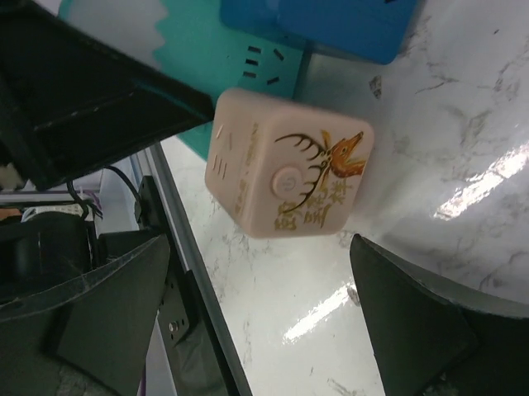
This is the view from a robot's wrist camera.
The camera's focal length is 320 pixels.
Q1. to reach the pink cube adapter at [285, 161] do the jaws go right? Answer yes or no.
A1. yes

